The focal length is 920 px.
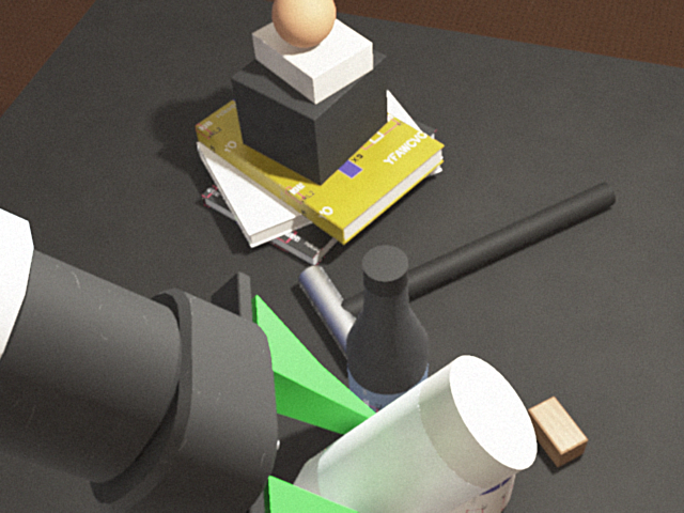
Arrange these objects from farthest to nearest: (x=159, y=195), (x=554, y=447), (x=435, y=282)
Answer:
(x=159, y=195) → (x=435, y=282) → (x=554, y=447)

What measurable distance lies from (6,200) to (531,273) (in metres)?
0.549

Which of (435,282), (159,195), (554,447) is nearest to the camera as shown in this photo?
(554,447)

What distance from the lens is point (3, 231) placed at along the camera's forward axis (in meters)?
0.236

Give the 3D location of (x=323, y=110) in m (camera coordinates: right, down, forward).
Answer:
(-0.017, -0.130, 0.818)

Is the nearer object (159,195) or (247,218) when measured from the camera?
(247,218)

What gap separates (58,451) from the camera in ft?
0.816

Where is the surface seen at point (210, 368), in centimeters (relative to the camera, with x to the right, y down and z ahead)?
(-3.9, 3.3, 27.1)

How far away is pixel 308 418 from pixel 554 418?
44.9cm

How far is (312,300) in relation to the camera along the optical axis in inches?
33.13

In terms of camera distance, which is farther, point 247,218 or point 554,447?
point 247,218

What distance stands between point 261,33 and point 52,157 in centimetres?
30.8

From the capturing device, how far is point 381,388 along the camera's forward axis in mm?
658

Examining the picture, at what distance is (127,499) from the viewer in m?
0.260

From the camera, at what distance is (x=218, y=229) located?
36.45 inches

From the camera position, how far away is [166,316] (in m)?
0.270

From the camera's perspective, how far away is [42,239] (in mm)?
929

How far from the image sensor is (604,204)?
899mm

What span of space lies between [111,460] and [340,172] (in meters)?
0.651

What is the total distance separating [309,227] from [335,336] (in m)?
0.134

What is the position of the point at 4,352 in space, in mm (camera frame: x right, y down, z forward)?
(-85, 24, 230)

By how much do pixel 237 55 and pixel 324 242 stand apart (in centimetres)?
32.9
